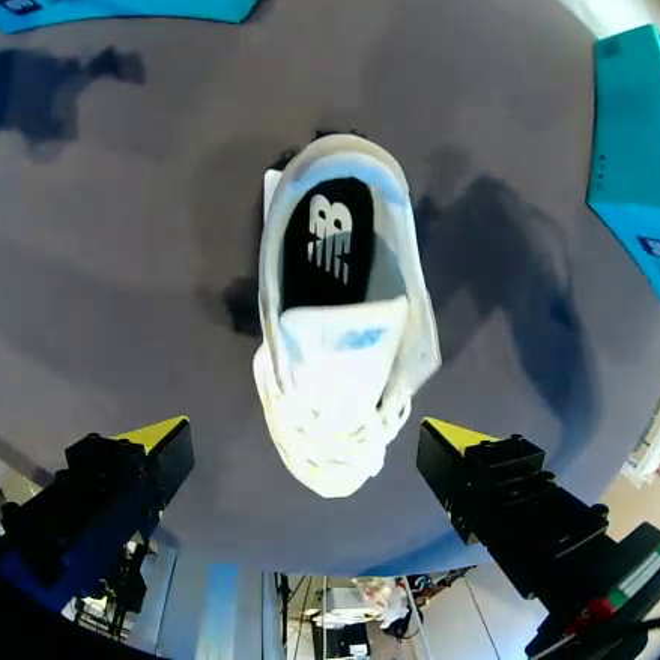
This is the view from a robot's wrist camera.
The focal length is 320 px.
What does the white tongue measure across (mm)? -> approximately 57mm
What depth would a depth sensor at the camera report for the white tongue (mm)? -> approximately 158mm
